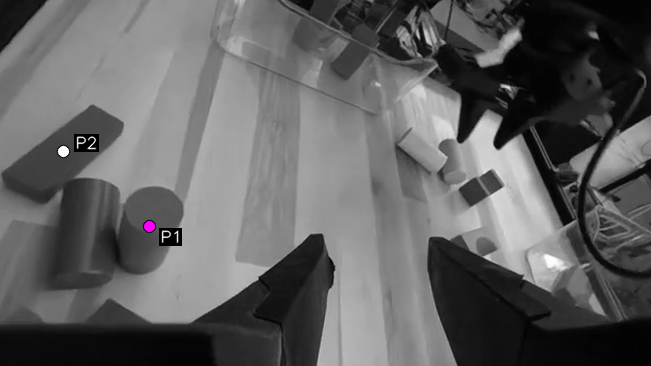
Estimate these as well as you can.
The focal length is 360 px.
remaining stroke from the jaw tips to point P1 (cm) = 6.9
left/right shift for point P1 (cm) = left by 11.5
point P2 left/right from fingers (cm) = left by 19.3
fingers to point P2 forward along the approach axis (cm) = 12.1
